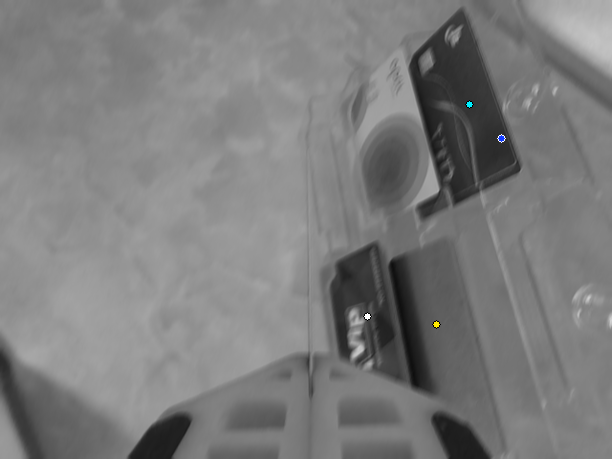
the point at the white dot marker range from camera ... 18.5cm
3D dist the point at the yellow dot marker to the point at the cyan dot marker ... 10.1cm
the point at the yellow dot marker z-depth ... 16.0cm
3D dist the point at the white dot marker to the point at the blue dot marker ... 10.0cm
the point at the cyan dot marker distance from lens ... 17.1cm
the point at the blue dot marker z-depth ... 15.7cm
